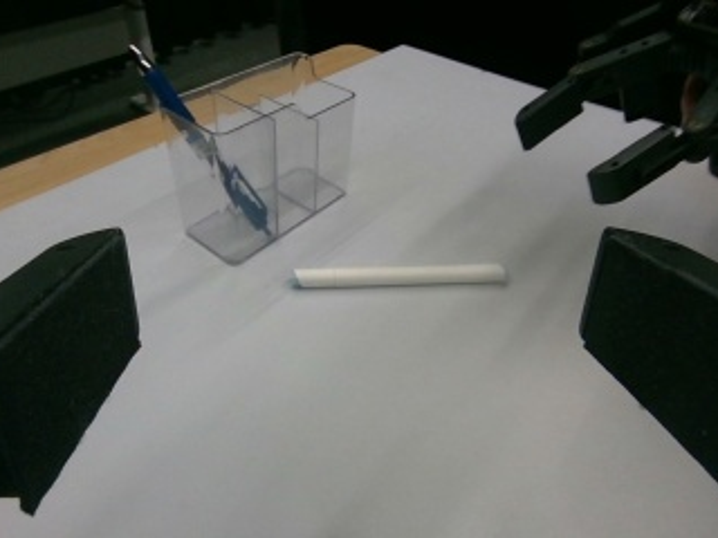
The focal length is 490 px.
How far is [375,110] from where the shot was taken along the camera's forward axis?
20.75 inches

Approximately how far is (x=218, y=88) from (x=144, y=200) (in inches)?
4.80

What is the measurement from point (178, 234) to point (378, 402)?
0.652 feet

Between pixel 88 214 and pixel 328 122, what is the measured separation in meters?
0.203

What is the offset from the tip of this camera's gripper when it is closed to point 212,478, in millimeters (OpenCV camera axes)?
(-73, 99, 117)

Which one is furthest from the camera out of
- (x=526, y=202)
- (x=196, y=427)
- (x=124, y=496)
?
(x=526, y=202)

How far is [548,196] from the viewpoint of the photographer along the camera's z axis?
42.9 centimetres

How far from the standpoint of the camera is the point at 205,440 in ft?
0.796

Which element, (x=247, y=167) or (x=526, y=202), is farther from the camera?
(x=526, y=202)

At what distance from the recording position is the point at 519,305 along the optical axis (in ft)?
1.083

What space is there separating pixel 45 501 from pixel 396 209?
29.8 centimetres

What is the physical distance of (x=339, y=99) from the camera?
1.180 ft

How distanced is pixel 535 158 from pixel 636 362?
42.3cm

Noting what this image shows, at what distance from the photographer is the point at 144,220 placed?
368 mm

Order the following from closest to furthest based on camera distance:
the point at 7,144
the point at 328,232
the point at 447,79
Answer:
the point at 328,232 < the point at 447,79 < the point at 7,144

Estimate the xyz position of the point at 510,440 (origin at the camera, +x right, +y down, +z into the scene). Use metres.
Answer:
(0.078, 0.089, 0.258)

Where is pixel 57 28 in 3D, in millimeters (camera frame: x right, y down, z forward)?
(-952, -762, 1464)

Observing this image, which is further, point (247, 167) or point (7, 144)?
point (7, 144)

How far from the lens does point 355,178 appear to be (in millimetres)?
431

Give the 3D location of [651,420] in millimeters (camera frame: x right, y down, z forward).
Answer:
(158, 82, 274)

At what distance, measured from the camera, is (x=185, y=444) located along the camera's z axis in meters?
0.240

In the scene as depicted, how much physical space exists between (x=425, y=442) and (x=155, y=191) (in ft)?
0.961

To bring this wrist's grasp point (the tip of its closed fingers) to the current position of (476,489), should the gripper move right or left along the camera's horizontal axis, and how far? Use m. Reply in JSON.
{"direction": "right", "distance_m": 0.054}

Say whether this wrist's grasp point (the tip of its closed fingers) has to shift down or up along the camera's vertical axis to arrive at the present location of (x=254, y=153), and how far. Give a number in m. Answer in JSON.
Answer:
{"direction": "up", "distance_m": 0.073}

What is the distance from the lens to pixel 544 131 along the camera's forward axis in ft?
0.952

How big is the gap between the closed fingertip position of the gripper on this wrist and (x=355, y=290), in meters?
0.218

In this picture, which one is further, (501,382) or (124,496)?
(501,382)
